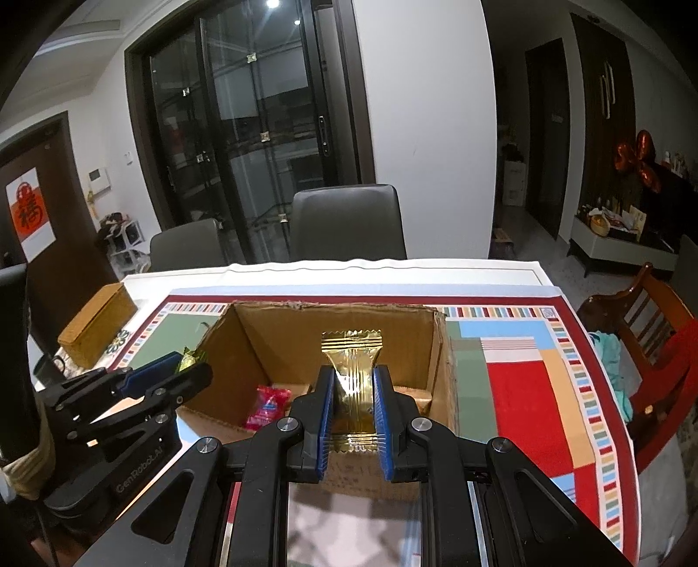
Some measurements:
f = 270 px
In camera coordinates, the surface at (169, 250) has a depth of 81.2 centimetres.
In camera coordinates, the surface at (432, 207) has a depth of 123.4 centimetres.
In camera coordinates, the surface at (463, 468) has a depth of 5.6 centimetres.
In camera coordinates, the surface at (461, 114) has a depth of 91.9 centimetres.
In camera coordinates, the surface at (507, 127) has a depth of 251.7 centimetres.
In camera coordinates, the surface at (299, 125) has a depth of 117.6 centimetres.
